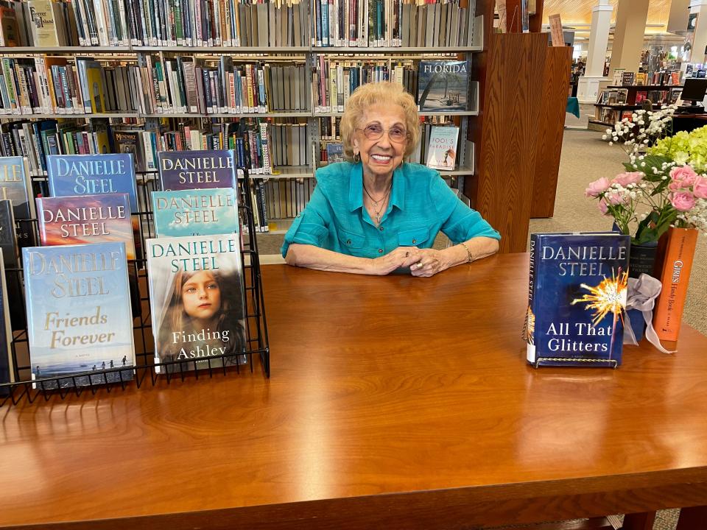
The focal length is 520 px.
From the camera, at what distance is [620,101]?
37.2ft

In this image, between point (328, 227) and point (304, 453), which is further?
point (328, 227)

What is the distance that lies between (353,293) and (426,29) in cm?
289

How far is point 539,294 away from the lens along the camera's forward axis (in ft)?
3.13

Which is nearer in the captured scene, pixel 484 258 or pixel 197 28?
pixel 484 258

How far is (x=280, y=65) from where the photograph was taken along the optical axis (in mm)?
3840

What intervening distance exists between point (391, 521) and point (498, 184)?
3.39 m

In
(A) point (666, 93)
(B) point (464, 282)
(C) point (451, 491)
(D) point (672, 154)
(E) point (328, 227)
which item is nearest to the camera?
(C) point (451, 491)

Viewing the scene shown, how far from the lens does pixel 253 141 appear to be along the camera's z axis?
12.6 ft

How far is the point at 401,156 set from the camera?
1.83 m

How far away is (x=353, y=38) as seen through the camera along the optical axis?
3.54 metres

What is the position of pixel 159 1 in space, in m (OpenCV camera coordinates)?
(-1.25, -1.70, 3.36)

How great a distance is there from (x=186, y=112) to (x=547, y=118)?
10.4 feet

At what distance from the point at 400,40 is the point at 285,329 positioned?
118 inches

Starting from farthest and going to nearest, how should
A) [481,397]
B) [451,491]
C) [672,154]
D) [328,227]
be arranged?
[328,227], [672,154], [481,397], [451,491]

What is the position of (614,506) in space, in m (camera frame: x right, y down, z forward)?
(0.37, 0.34, 0.73)

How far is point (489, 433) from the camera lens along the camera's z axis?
0.78m

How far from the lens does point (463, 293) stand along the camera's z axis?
4.38ft

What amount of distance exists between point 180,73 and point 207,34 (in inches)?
12.3

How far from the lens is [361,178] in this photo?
183 centimetres

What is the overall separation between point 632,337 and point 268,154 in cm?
322

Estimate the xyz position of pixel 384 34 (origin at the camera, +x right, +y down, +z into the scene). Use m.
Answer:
(0.21, -1.57, 3.56)

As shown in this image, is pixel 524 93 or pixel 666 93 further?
pixel 666 93
